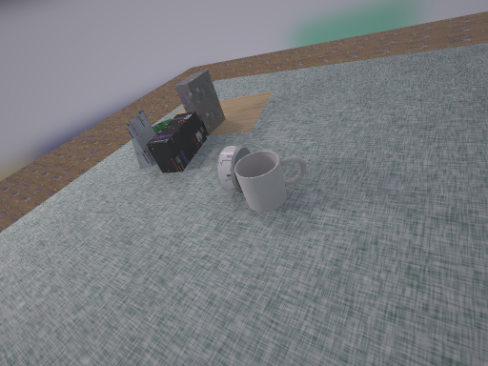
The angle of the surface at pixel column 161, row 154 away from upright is 0 degrees.
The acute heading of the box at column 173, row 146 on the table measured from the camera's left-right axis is 73 degrees.
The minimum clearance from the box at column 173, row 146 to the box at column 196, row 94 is 1.8cm.
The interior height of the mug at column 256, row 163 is 7.3cm.
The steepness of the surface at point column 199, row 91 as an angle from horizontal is 90 degrees.
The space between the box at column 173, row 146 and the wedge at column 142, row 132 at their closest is 5.7cm.
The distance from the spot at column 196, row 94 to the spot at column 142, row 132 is 17.3cm.
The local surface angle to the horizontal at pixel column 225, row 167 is 49 degrees.
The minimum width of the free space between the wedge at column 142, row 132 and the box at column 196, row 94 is 10.4cm.
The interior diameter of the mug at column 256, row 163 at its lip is 7.0cm.
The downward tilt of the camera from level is 36 degrees.
